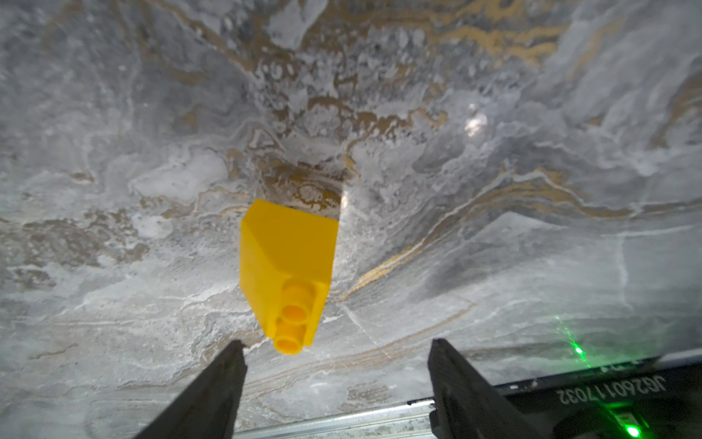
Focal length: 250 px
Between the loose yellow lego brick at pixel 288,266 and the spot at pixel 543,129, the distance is 8.0 centimeters.
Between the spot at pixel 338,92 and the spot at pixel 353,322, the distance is 10.0 centimeters.
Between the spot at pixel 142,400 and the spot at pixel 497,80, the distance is 31.0 centimeters.
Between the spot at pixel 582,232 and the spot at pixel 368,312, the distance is 8.7 centimeters.
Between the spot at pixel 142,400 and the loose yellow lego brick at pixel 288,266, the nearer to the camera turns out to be the loose yellow lego brick at pixel 288,266.
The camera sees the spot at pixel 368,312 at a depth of 11.9 centimeters.
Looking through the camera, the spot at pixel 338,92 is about 6.9 centimeters away.
